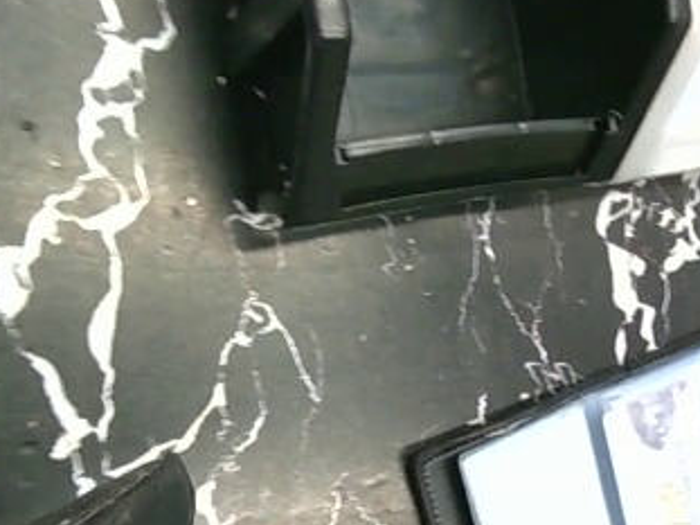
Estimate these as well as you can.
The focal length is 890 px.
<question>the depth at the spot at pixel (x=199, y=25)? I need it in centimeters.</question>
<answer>28.9 centimeters</answer>
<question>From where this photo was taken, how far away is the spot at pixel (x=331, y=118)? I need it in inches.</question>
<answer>9.3 inches</answer>
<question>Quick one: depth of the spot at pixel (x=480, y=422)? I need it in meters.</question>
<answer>0.315 meters</answer>
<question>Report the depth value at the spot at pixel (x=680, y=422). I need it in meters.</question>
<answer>0.332 meters</answer>
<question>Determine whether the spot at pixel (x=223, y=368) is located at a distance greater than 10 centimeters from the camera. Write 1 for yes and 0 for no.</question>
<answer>1</answer>
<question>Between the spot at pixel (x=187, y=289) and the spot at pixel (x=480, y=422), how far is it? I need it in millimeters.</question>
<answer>113 millimeters</answer>
